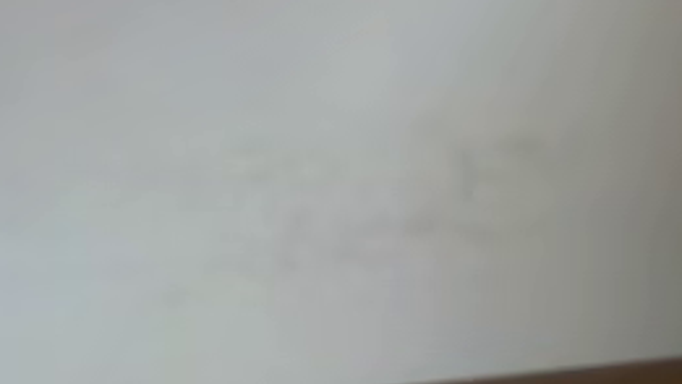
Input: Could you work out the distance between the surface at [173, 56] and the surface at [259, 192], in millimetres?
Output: about 112 millimetres
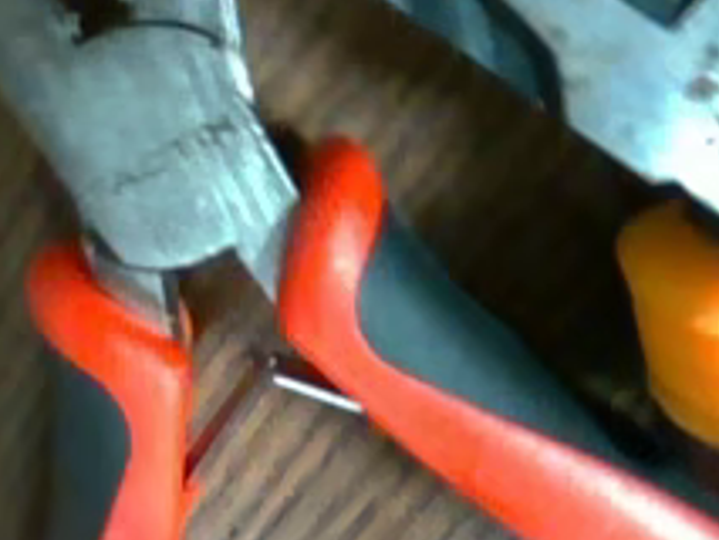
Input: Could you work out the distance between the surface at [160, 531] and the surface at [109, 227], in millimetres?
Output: about 26 millimetres
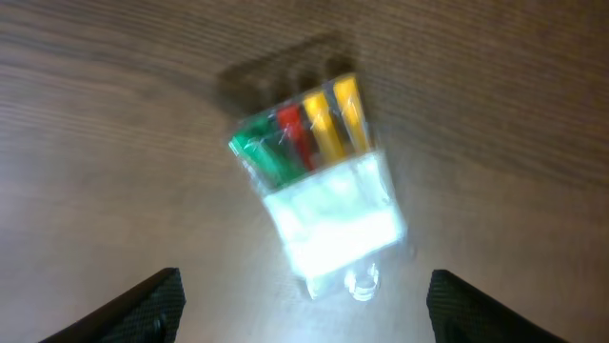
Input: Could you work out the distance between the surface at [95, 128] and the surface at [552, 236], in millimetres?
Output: about 297 millimetres
